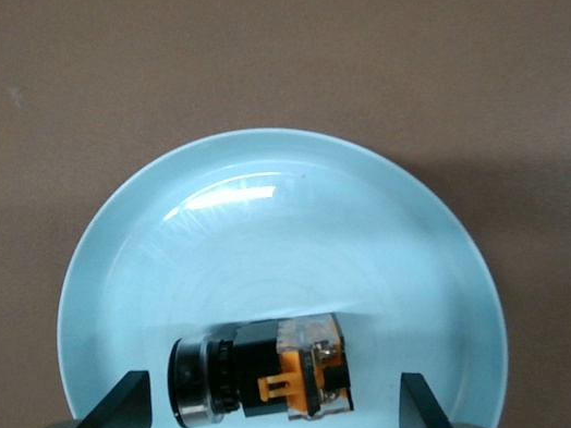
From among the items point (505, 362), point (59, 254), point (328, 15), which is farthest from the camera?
point (59, 254)

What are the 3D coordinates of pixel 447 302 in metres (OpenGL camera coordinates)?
(0.065, -0.035, -0.165)

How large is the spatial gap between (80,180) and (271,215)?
9.2cm

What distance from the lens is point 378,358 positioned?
17.4 cm

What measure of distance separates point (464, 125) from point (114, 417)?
0.530 ft

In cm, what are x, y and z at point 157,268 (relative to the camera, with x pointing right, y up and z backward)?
(-5.6, -2.4, -18.6)

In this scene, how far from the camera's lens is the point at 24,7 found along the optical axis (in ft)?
0.641

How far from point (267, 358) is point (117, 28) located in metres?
0.153

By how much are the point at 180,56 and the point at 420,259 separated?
5.20 inches

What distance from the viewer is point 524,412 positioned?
17.1 centimetres

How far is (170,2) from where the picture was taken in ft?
0.606

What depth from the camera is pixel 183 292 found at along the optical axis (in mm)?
186

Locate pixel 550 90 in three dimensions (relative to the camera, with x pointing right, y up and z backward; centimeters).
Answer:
(10.4, 4.8, -16.3)

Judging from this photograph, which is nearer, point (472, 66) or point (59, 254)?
point (472, 66)

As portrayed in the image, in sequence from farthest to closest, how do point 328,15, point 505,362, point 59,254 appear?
point 59,254 > point 328,15 > point 505,362

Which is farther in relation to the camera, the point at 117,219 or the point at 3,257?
the point at 3,257

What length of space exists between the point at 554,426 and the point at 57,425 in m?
0.226

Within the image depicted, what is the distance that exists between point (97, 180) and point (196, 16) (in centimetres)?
8.4

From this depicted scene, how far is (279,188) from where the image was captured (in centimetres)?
17.4

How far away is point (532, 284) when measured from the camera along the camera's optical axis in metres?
0.168

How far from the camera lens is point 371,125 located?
0.573 feet

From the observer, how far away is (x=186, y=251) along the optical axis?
184 mm

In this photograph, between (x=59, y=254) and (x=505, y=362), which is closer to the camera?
(x=505, y=362)
